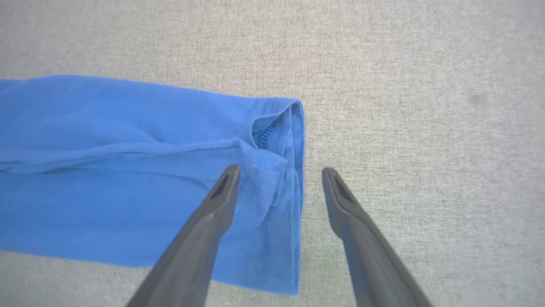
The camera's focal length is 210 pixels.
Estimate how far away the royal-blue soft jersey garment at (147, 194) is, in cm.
14.8
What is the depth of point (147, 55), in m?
0.17
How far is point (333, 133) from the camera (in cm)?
14.1
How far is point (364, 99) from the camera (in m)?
0.14
